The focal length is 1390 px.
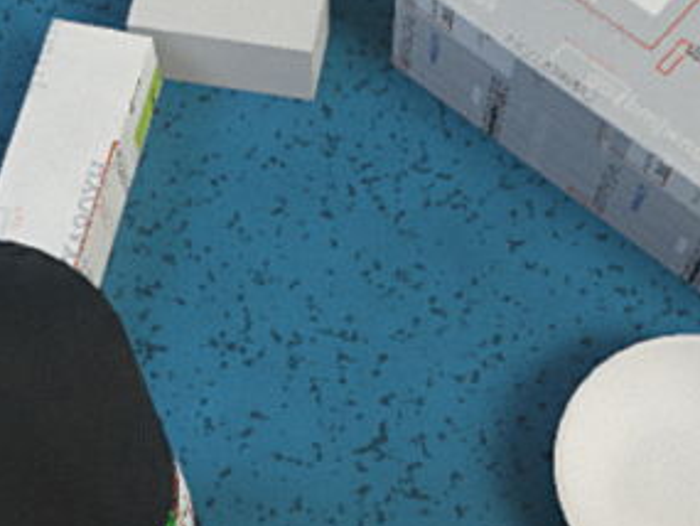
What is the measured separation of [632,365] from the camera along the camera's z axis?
56.6cm

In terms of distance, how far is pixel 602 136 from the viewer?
0.57 metres

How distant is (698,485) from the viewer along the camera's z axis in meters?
0.57

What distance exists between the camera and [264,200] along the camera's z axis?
622 millimetres

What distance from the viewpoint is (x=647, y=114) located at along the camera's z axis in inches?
22.05

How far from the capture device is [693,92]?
0.56 metres

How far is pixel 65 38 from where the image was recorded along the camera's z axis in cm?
61.1

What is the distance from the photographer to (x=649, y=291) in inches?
23.85
